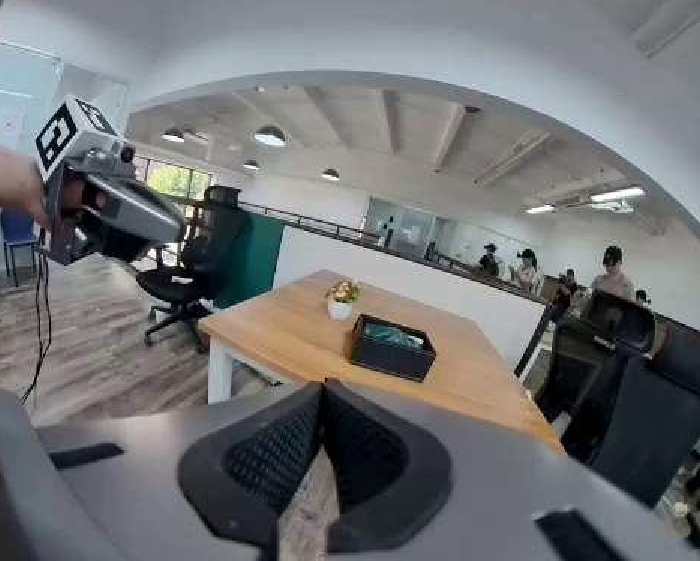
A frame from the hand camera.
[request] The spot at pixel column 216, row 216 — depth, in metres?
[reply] Approximately 1.568 m.
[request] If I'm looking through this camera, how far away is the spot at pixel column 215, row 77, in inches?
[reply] That's 57.0 in.
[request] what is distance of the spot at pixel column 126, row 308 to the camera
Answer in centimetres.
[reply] The spot at pixel column 126, row 308 sits about 144.1 cm away.
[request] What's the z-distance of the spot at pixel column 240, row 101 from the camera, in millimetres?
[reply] The depth is 3836 mm.
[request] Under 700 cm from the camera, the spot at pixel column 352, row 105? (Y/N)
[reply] Y
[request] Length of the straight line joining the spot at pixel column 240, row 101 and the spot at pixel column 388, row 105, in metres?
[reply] It comes to 3.230 m.
